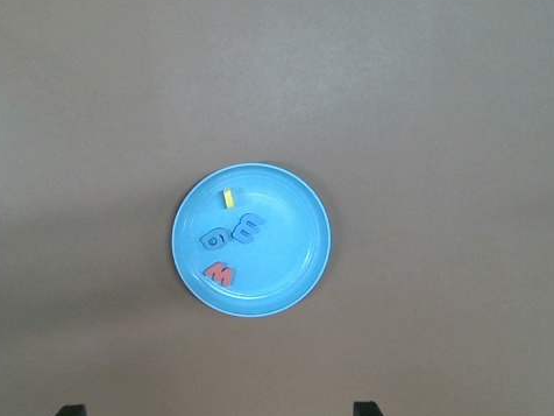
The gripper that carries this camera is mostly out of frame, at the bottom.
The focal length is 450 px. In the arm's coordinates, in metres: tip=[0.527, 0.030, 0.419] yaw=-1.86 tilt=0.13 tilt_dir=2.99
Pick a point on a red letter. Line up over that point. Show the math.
Red letter: at (221, 273)
Spot straight below the gripper: (233, 212)
Error right in the image ≈ -0.017 m
Error up in the image ≈ -0.079 m
Image right, in the arm's axes = (cos(yaw), sin(yaw)) = (cos(-1.86), sin(-1.86)) = (-0.285, -0.958)
Image up, in the arm's axes = (-sin(yaw), cos(yaw)) = (0.958, -0.285)
Move = error right * image right + error up * image up = -0.017 * (-0.285, -0.958) + (-0.079) * (0.958, -0.285) = (-0.071, 0.039) m
New position = tip + move = (0.527, 0.030) + (-0.071, 0.039) = (0.456, 0.069) m
Distance to move = sqrt((-0.071)^2 + 0.039^2) = 0.081 m
Lined up before moving (within 0.02 m)? 0.081 >= 0.02, so no
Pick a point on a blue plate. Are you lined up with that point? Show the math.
Blue plate: at (250, 234)
Spot straight below the gripper: (233, 212)
Error right in the image ≈ 0.022 m
Error up in the image ≈ -0.029 m
Image right, in the arm's axes = (cos(yaw), sin(yaw)) = (cos(-1.86), sin(-1.86)) = (-0.285, -0.958)
Image up, in the arm's axes = (-sin(yaw), cos(yaw)) = (0.958, -0.285)
Move = error right * image right + error up * image up = 0.022 * (-0.285, -0.958) + (-0.029) * (0.958, -0.285) = (-0.034, -0.013) m
New position = tip + move = (0.527, 0.030) + (-0.034, -0.013) = (0.493, 0.017) m
Distance to move = sqrt((-0.034)^2 + (-0.013)^2) = 0.036 m
Lined up (within 0.02 m)? 0.036 >= 0.02, so no
